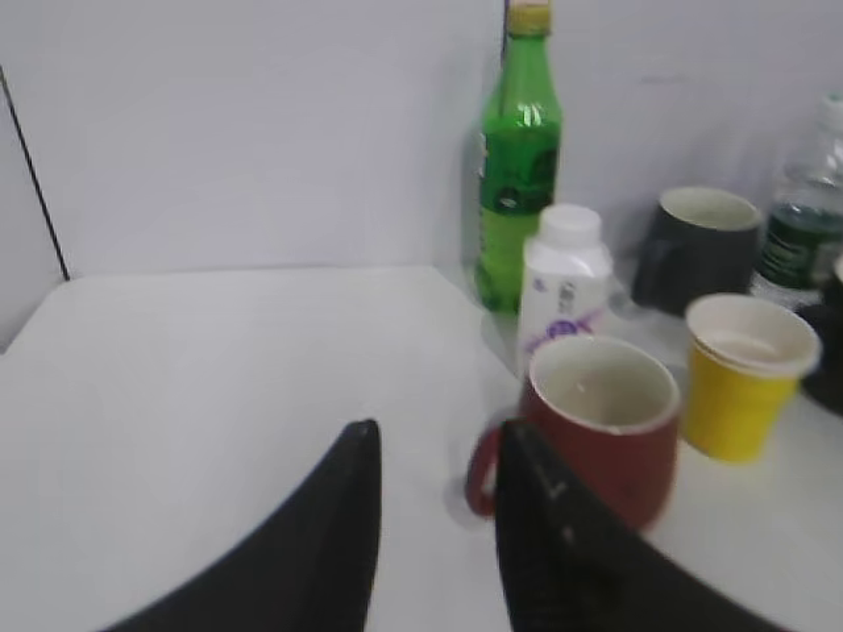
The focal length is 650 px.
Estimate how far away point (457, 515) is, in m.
0.373
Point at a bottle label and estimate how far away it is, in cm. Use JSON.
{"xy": [797, 256], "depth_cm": 50.8}
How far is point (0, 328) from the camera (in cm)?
55.8
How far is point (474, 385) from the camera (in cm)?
49.0
